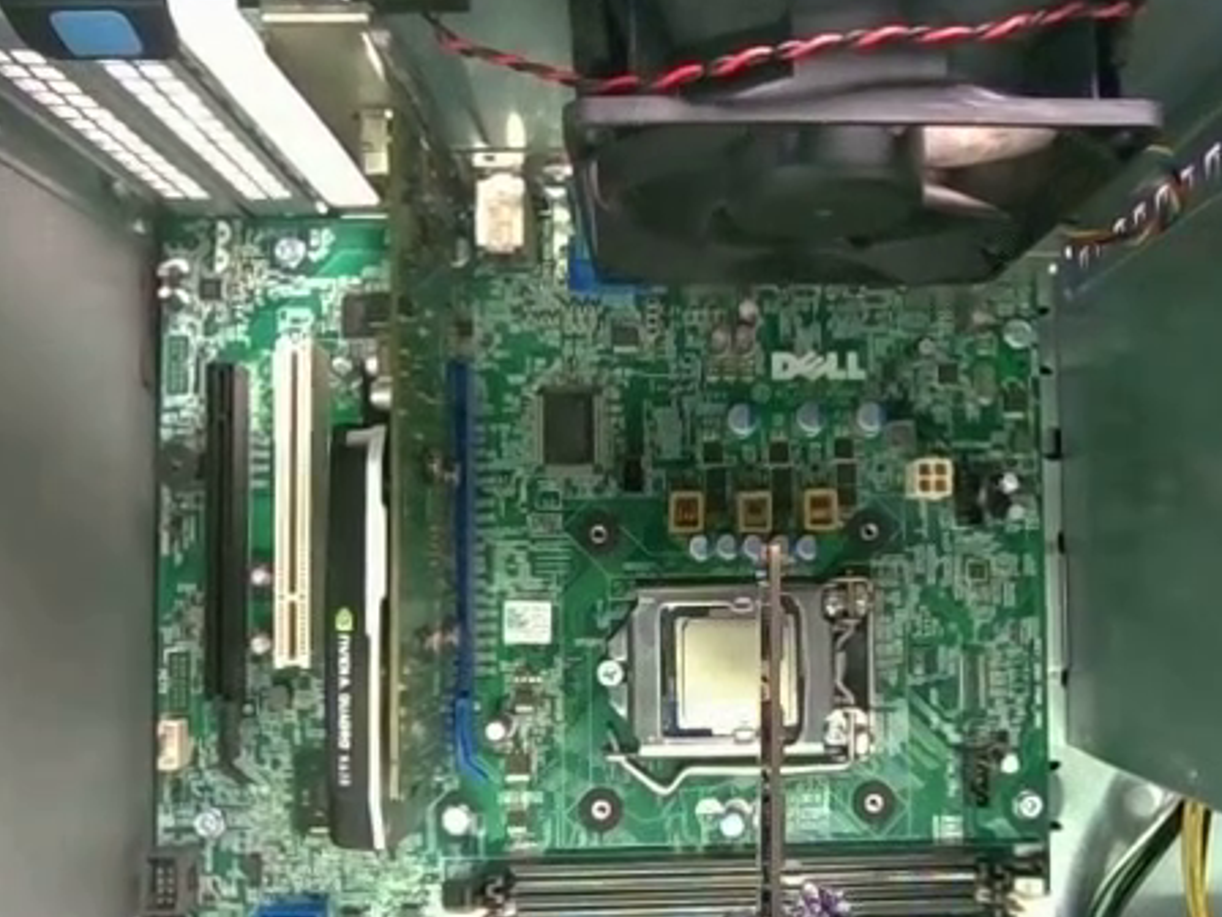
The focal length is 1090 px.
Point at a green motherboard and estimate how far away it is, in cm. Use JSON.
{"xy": [478, 498], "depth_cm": 29.8}
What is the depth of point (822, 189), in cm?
19.5
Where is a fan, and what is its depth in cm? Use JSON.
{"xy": [890, 165], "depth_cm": 19.0}
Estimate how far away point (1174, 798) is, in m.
0.293
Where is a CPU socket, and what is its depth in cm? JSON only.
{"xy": [686, 689], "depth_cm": 29.3}
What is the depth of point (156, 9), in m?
0.168
